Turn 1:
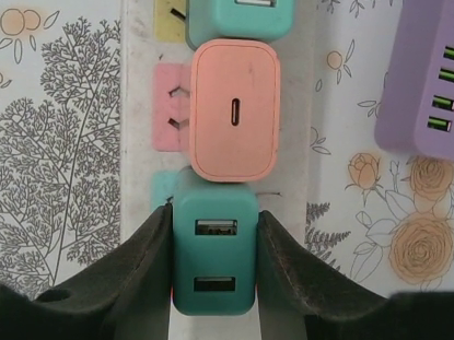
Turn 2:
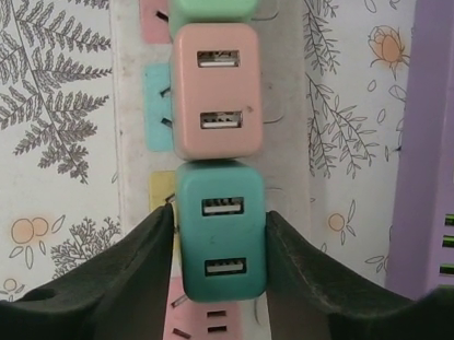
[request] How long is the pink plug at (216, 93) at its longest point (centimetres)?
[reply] 3.9
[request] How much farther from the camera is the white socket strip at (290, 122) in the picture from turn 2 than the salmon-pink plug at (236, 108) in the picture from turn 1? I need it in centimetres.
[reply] 4.7
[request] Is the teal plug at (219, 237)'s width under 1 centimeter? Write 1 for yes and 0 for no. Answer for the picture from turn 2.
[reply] 0
